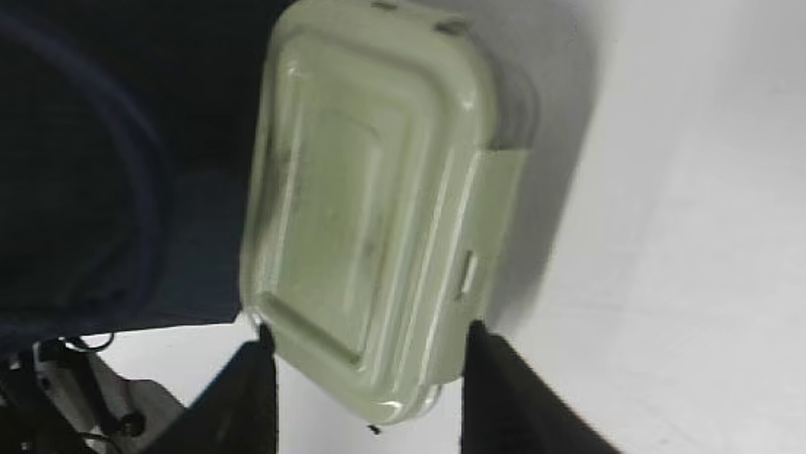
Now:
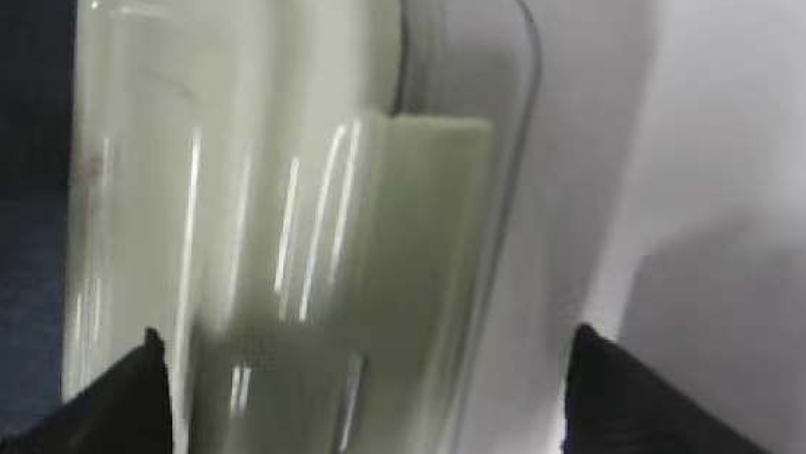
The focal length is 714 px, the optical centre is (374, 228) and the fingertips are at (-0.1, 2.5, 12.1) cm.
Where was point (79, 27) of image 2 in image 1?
[276, 78]
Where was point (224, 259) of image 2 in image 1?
[400, 212]
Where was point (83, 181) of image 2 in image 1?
[275, 164]
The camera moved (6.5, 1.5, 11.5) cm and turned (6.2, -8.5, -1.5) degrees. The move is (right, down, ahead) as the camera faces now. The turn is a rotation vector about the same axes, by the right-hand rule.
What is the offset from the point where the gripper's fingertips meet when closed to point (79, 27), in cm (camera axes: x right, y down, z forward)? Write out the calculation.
Same point in image 1: (276, 78)
Lens distortion: small
Corrected for the turn = (276, 78) rotated by (-6.2, 8.5, 1.5) degrees = (386, 157)
Shift in x = 386 - 79 = 307 px
Pixels from centre = 386 - 374 = 12 px
Depth = (focal length · move right - pixels from centre · move ahead) / shift = (714 · 6.5 - 12 · 11.5) / 307 = (4641 - 138) / 307 = 4503 / 307 = 14.7 cm
Right of the camera = (x - centre x) · depth / focal length = (79 - 374) · 14.7 / 714 = -6.1 cm
Down from the camera = (y - centre y) · depth / focal length = (27 - 228) · 14.7 / 714 = -4.1 cm
Offset = (right, down, depth) - fingertips = (-6.1, -4.1, 14.7) - (-0.1, 2.5, 12.1) = (-6.0, -6.6, 2.6) cm
Between the fingers? no
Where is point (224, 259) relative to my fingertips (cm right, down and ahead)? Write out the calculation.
Same point in image 1: (400, 212)
Lens distortion: small
Corrected for the turn = (400, 212) rotated by (-6.2, 8.5, 1.5) degrees = (507, 292)
Shift in x = 507 - 224 = 283 px
Pixels from centre = 507 - 374 = 133 px
Depth = (focal length · move right - pixels from centre · move ahead) / shift = (714 · 6.5 - 133 · 11.5) / 283 = (4641 - 1529.5) / 283 = 3111.5 / 283 = 11.0 cm
Right of the camera = (x - centre x) · depth / focal length = (224 - 374) · 11.0 / 714 = -2.3 cm
Down from the camera = (y - centre y) · depth / focal length = (259 - 228) · 11.0 / 714 = 0.5 cm
Offset = (right, down, depth) - fingertips = (-2.3, 0.5, 11.0) - (-0.1, 2.5, 12.1) = (-2.2, -2.0, -1.1) cm
Between the fingers? no
